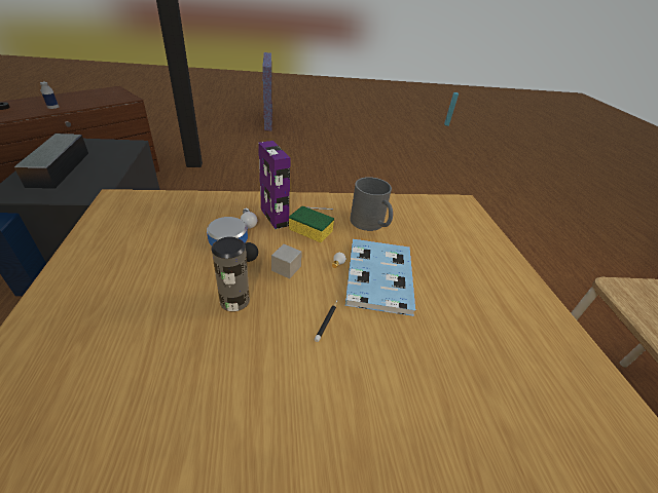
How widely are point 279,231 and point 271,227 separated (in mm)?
23

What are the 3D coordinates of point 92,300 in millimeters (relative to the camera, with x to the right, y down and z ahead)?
(-418, 95, 618)

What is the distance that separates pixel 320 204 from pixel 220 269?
0.42 m

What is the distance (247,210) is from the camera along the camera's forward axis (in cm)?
83.0

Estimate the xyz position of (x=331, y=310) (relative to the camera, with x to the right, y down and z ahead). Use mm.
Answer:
(5, 117, 637)

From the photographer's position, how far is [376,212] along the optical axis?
32.39 inches

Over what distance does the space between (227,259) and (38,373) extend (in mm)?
312

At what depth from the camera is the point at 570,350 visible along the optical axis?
0.62 metres

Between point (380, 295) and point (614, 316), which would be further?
point (614, 316)

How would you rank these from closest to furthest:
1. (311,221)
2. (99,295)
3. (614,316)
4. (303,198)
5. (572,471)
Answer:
(572,471) → (99,295) → (311,221) → (303,198) → (614,316)

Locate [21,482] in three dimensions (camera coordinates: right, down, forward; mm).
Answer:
(-357, 273, 406)

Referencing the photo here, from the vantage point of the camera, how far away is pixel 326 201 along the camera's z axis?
0.94 m

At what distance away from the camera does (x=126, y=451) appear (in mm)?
440

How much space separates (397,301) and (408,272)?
9.0 centimetres

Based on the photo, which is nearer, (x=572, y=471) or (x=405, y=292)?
(x=572, y=471)

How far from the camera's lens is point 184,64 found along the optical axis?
6.637 ft

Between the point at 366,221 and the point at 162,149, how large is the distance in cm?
229.9

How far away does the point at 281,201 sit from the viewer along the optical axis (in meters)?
0.79

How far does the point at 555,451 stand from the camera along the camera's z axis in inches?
19.16

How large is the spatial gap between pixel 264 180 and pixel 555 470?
71.9 cm

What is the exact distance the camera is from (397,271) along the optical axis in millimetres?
724

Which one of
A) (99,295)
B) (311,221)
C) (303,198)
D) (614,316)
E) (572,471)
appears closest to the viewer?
(572,471)

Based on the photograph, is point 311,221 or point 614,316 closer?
point 311,221
